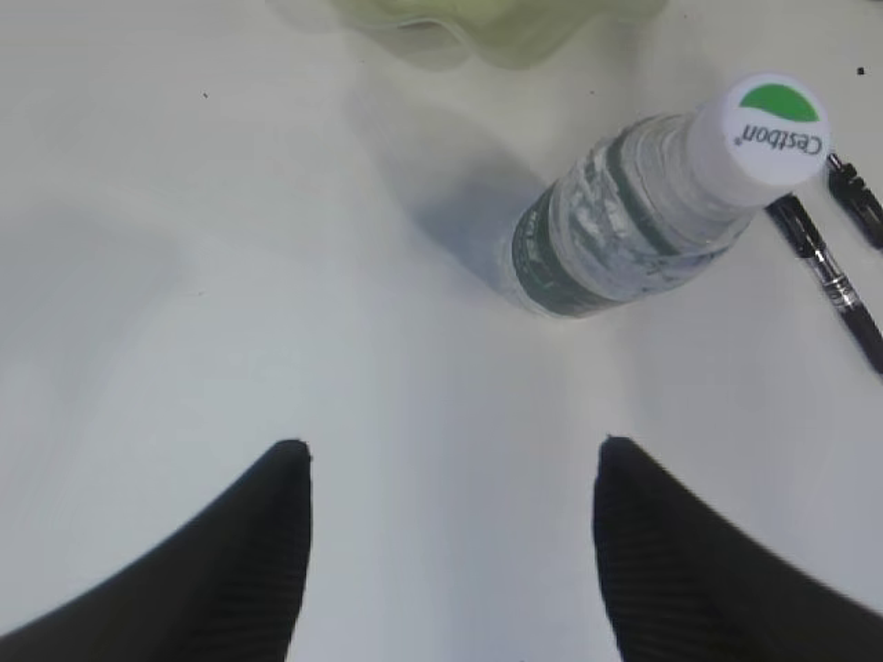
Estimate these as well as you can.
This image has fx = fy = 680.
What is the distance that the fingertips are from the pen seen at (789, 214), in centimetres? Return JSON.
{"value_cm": 30.8}
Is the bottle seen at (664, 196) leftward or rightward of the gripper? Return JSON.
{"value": "right"}
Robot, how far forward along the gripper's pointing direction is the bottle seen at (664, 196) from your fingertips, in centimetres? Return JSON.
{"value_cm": 9.4}
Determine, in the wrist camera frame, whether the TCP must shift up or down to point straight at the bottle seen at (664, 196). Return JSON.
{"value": "up"}
